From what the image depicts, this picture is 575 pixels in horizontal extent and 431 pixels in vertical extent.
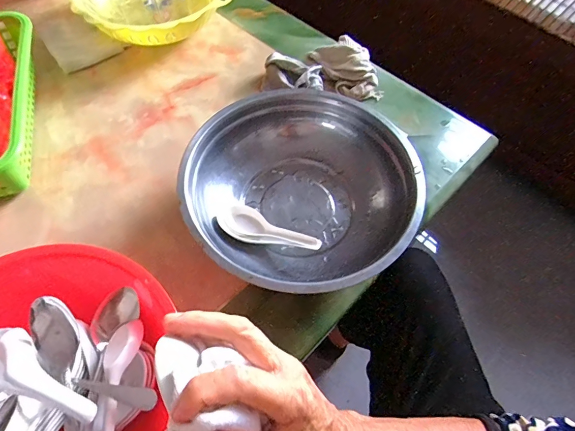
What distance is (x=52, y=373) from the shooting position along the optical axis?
1.042ft

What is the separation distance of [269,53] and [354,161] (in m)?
0.251

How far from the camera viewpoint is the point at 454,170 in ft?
1.674

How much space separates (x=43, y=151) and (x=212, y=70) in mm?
268

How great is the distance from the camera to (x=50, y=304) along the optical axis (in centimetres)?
31.6

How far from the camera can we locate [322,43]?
617 millimetres

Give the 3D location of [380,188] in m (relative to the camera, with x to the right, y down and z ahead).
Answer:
(0.110, -0.032, 0.454)

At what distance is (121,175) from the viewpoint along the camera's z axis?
492mm

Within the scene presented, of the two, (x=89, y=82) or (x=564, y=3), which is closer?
(x=89, y=82)

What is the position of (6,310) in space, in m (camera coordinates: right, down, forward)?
(-0.263, 0.089, 0.350)

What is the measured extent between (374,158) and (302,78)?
166 mm

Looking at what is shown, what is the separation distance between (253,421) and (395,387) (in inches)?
13.71

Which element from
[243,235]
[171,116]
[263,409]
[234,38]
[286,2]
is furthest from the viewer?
[286,2]

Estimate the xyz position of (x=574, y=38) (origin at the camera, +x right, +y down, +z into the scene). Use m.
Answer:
(0.582, -0.359, 0.791)

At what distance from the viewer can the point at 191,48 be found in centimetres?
61.8

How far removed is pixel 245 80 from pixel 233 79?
0.066 feet

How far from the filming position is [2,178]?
43.1cm

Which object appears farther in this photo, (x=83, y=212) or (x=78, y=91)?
(x=78, y=91)

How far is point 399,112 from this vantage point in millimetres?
557

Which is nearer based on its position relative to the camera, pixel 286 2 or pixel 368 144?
pixel 368 144

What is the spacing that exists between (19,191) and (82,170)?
76 mm

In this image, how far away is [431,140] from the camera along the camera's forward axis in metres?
0.538

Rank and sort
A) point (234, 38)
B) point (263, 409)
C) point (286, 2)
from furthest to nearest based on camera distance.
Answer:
point (286, 2)
point (234, 38)
point (263, 409)
